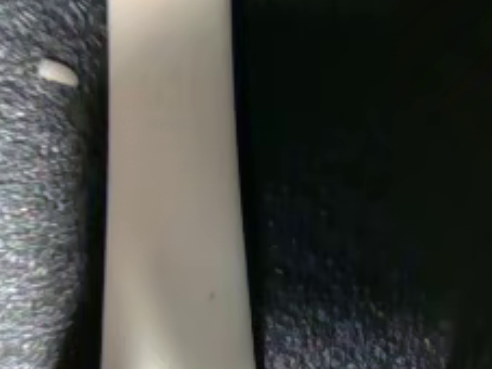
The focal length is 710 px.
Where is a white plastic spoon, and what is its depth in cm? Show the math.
Location: (176, 224)
Opposite edges: (107, 223), (242, 223)
Apparent span = 242 - 107 = 135 px
Real span ~ 1.6 cm
Distance from the camera = focal length * real span / apparent span = 710 * 1.6 / 135 = 8.4 cm
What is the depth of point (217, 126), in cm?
7.9
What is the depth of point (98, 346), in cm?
9.1
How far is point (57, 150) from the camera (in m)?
0.08
